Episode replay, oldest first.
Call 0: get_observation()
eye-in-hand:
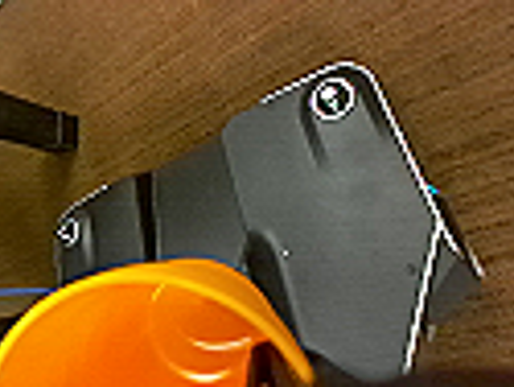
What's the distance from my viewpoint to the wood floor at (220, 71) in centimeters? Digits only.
81.1
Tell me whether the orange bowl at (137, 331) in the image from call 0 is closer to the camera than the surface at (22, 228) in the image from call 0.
Yep
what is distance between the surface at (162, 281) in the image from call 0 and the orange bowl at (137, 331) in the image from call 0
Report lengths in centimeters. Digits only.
5.1
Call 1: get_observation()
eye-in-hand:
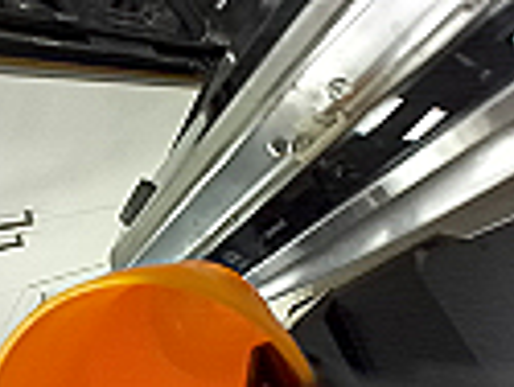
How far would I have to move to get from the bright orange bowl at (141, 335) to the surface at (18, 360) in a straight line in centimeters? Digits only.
4.9
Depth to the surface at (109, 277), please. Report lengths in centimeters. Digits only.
10.3
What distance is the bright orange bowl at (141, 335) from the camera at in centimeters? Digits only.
14.6
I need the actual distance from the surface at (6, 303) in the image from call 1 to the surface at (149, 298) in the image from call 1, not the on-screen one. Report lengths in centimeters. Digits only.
128.7
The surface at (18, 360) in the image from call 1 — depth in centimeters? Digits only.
10.4
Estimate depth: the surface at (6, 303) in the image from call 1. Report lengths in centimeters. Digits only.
112.7
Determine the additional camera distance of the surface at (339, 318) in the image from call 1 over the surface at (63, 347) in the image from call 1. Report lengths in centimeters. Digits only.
56.5
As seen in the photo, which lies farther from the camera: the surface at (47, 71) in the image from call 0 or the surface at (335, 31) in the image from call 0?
surface at (47, 71) in the image from call 0
